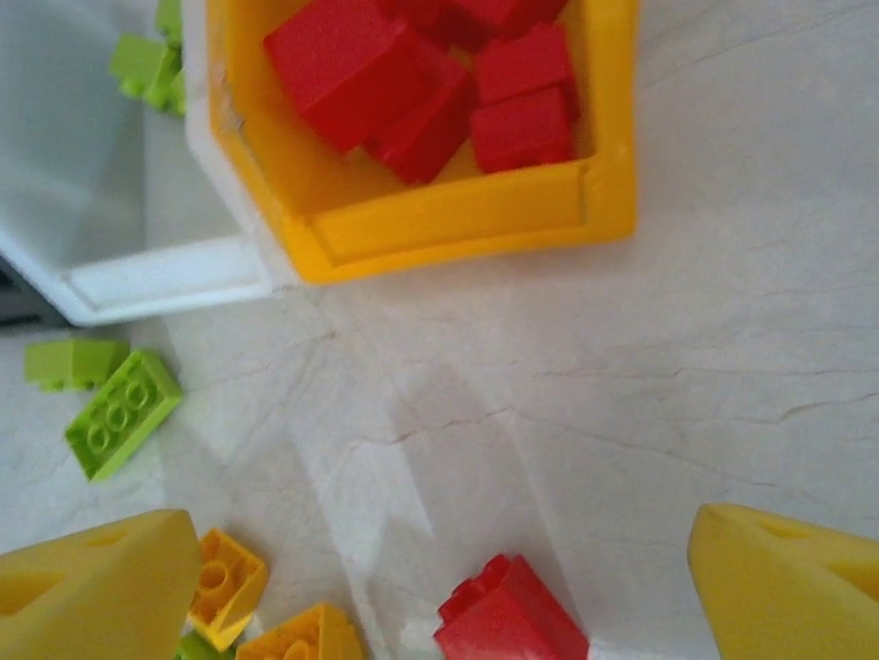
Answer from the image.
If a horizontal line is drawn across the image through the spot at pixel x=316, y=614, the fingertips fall above it.
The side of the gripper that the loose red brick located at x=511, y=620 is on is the right.
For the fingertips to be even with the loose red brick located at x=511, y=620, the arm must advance 4.4 centimetres.
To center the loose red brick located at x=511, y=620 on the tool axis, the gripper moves 2.3 centimetres right and 8.4 centimetres down.
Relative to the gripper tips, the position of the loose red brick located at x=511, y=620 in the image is lower.
